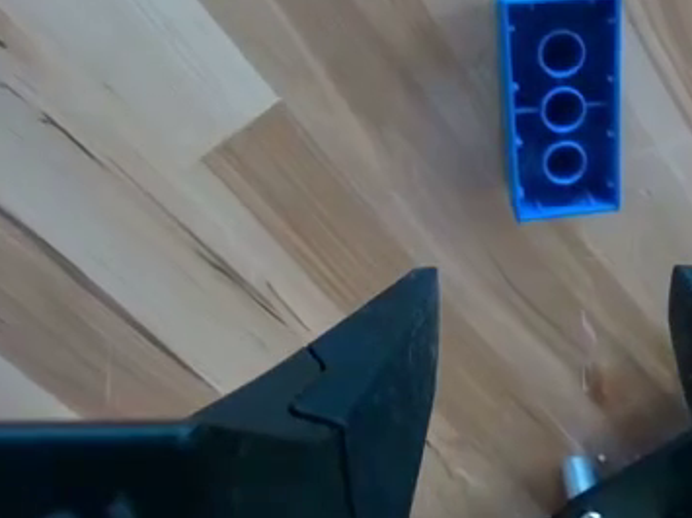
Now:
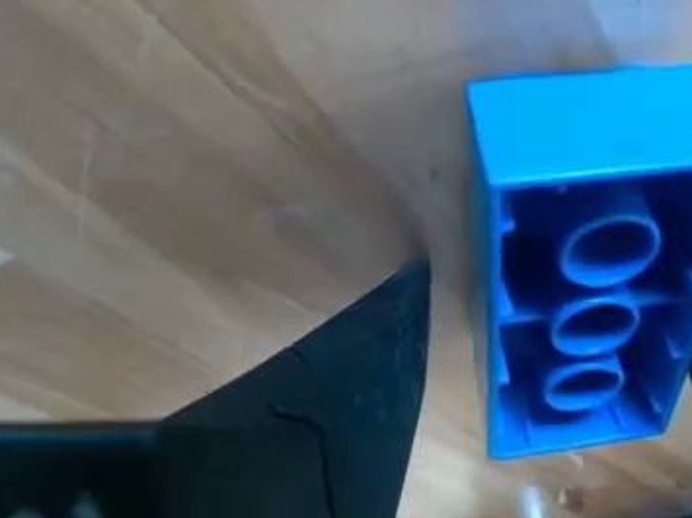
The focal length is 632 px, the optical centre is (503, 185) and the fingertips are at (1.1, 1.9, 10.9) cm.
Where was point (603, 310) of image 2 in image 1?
[565, 98]
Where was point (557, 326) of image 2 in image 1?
[543, 108]
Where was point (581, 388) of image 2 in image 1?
[564, 166]
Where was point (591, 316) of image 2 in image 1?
[559, 105]
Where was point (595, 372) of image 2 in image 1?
[570, 149]
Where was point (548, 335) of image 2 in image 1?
[540, 116]
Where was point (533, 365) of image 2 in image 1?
[535, 130]
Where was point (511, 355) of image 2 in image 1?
[524, 124]
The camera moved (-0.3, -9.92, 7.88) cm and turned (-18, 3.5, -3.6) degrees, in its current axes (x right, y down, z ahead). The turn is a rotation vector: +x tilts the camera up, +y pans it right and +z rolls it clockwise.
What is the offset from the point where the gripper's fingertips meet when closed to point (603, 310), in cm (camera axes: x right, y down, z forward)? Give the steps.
Match in image 1: (565, 98)
Lens distortion: small
Without the rotation = (565, 98) rotated by (18, -3.5, 3.6) degrees = (543, -117)
Parallax in y = -117 - 310 = -427 px
Pixels from centre = -117 - 185 = -302 px
Depth = (focal length * move down - pixels from centre * move ahead) / parallax = (632 * (-9.92) - (-302) * 7.88) / (-427) = (-6269.44 - (-2379.76)) / (-427) = -3889.68 / (-427) = 9.1 cm
Right of the camera = (x - centre x) * depth / focal length = (603 - 503) * 9.1 / 632 = 1.4 cm
Down from the camera = (y - centre y) * depth / focal length = (310 - 185) * 9.1 / 632 = 1.8 cm
Offset = (right, down, depth) - fingertips = (1.4, 1.8, 9.1) - (1.1, 1.9, 10.9) = (0.3, -0.1, -1.8) cm
Between the fingers? yes
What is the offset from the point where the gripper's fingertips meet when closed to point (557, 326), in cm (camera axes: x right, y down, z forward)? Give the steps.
Match in image 1: (543, 108)
Lens distortion: small
Without the rotation = (543, 108) rotated by (18, -3.5, 3.6) degrees = (518, -107)
Parallax in y = -107 - 326 = -433 px
Pixels from centre = -107 - 185 = -292 px
Depth = (focal length * move down - pixels from centre * move ahead) / parallax = (632 * (-9.92) - (-292) * 7.88) / (-433) = (-6269.44 - (-2300.96)) / (-433) = -3968.48 / (-433) = 9.2 cm
Right of the camera = (x - centre x) * depth / focal length = (557 - 503) * 9.2 / 632 = 0.8 cm
Down from the camera = (y - centre y) * depth / focal length = (326 - 185) * 9.2 / 632 = 2.1 cm
Offset = (right, down, depth) - fingertips = (0.8, 2.1, 9.2) - (1.1, 1.9, 10.9) = (-0.3, 0.2, -1.7) cm
Between the fingers? yes
